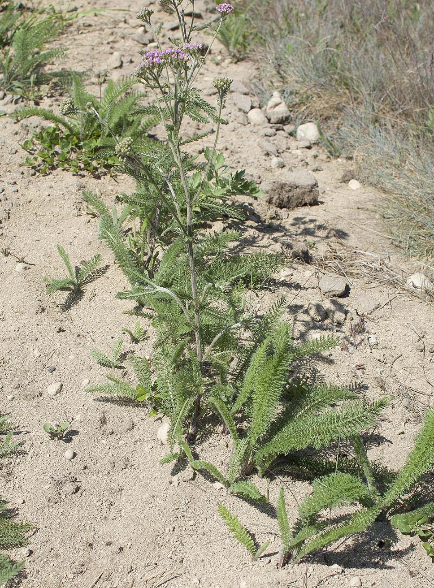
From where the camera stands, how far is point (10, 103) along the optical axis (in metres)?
4.30

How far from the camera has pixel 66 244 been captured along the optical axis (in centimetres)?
339

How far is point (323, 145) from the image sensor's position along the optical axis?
4.47m

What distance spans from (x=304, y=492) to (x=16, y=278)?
1.93 metres

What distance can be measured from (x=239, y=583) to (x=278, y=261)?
5.28ft

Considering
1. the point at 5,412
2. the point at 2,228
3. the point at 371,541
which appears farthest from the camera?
the point at 2,228

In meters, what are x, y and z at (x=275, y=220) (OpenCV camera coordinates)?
(0.39, -0.49, 3.69)

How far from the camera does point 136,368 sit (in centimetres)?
264

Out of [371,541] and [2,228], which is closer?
[371,541]

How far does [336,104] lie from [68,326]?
304cm

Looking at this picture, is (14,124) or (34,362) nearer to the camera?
(34,362)

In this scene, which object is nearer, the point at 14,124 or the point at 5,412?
the point at 5,412

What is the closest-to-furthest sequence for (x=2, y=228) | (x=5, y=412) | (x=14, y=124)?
(x=5, y=412) → (x=2, y=228) → (x=14, y=124)

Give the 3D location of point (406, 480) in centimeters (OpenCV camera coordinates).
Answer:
(73, 72, 215)

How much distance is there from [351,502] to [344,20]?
4838 mm

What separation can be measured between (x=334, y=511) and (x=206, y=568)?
1.83 ft

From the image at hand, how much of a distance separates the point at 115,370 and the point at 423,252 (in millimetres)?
2000

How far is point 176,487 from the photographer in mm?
2334

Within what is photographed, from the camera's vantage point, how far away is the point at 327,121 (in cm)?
466

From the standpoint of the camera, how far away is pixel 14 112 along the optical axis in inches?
157

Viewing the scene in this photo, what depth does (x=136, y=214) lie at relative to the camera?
3392mm

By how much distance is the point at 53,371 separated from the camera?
2.76 m

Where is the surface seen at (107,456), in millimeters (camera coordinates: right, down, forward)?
(-477, 709, 2441)
